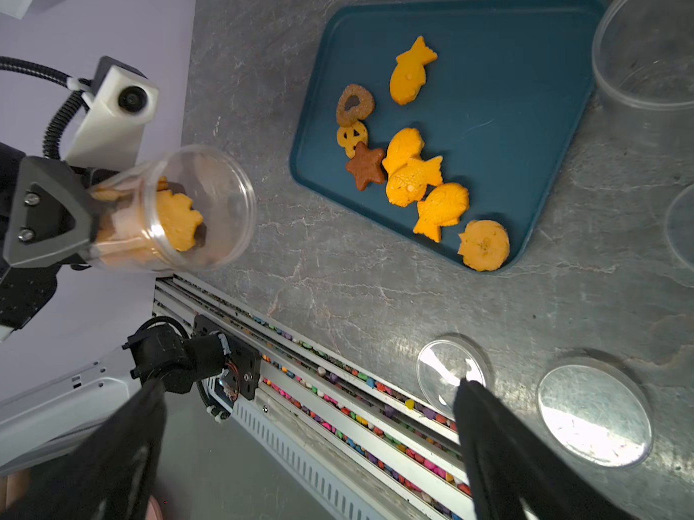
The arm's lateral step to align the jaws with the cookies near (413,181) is 10.0 centimeters to the right.
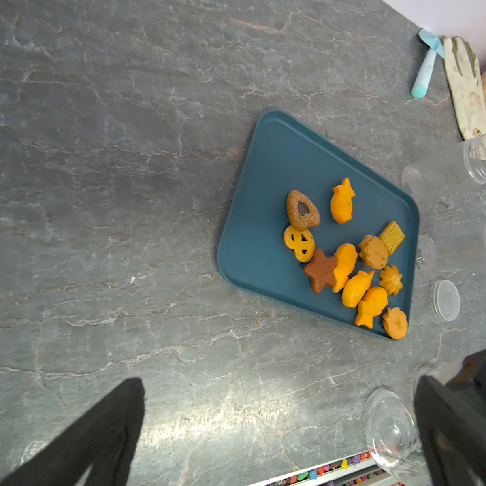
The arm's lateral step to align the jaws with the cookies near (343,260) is 9.1 centimeters to the right.
